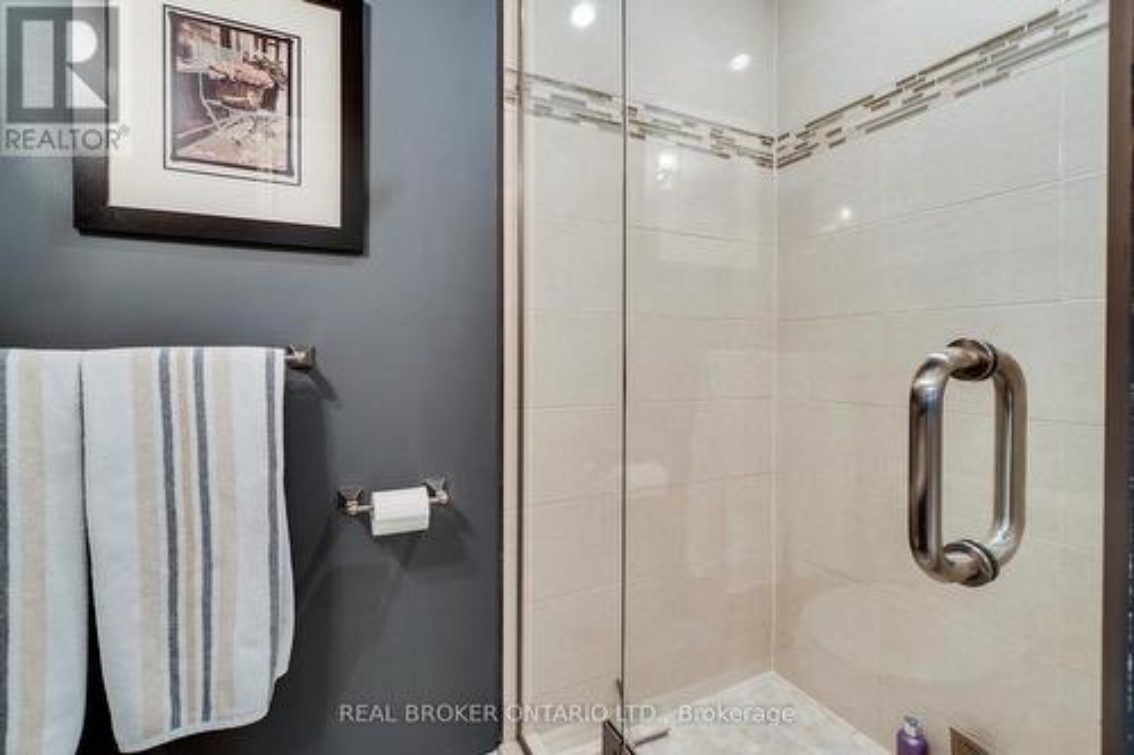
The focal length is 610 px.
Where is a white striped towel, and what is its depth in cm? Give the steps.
Position in the image: (187, 536)
Edges: (182, 350), (191, 731)
Size in the image = sqrt((191 - 182)^2 + (731 - 350)^2) = 381 px
True size: about 57.3 cm
Depth = focal length * true size / size in the image = 610 * 57.3 / 381 = 91.7 cm
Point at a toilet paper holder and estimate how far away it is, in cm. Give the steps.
Position in the image: (364, 506)
Edges: (339, 502), (447, 488)
Size in the image = sqrt((447 - 339)^2 + (502 - 488)^2) = 109 px
True size: about 19.1 cm
Depth = focal length * true size / size in the image = 610 * 19.1 / 109 = 106.9 cm
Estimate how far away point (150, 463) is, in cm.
90.0
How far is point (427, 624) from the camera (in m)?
1.144
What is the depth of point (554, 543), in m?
1.232
